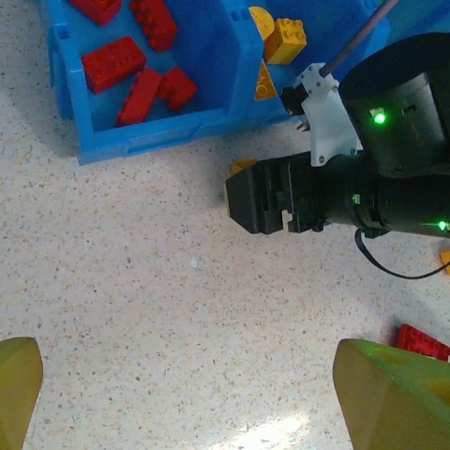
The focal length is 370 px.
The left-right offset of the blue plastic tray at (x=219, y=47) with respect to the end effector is 2.8 cm right.
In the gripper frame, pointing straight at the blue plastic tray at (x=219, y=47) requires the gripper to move up.
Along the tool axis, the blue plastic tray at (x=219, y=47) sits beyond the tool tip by 29.1 cm.
